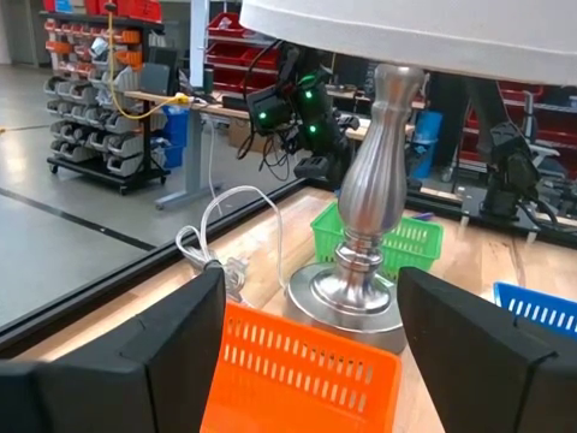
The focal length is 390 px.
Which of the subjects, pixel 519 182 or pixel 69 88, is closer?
pixel 519 182

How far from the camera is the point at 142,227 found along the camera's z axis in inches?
86.31

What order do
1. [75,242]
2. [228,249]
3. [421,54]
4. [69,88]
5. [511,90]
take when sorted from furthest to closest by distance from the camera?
[511,90], [69,88], [75,242], [228,249], [421,54]

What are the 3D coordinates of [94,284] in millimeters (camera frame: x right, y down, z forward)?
(-192, 67, 378)

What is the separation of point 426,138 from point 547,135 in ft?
3.96

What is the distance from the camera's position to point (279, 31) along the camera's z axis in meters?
0.23

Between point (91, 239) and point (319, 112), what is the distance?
1766mm

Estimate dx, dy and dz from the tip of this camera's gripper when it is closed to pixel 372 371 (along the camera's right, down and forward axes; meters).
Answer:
(0.052, 0.090, 0.166)

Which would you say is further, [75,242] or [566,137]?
[566,137]

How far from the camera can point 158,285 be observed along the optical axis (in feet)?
1.35

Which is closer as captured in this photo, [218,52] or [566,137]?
[566,137]

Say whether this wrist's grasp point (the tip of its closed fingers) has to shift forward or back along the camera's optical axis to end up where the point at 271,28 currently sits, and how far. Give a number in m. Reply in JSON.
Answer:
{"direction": "forward", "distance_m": 0.121}

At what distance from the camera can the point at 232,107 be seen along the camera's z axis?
2.15 metres

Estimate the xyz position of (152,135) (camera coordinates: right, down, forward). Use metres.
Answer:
(-1.022, -0.606, 2.887)

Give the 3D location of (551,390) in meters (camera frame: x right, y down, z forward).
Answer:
(0.037, 0.025, 0.055)

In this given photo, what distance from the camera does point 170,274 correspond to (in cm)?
43.2

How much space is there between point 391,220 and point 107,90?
2.63 m

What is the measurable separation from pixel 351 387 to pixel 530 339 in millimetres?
243

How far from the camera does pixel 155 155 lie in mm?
2906

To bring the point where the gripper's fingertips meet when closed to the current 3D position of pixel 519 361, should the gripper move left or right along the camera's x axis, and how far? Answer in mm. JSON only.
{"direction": "right", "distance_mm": 29}

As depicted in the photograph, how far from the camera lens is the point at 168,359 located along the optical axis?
0.07m

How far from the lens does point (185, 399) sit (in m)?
0.07

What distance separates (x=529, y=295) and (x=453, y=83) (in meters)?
3.51

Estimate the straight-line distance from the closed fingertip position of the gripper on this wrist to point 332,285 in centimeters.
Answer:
27.3

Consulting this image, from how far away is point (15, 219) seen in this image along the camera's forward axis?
6.889 feet

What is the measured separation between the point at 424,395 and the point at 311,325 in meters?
0.11

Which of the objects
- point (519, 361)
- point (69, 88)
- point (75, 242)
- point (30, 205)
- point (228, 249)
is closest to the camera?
point (519, 361)
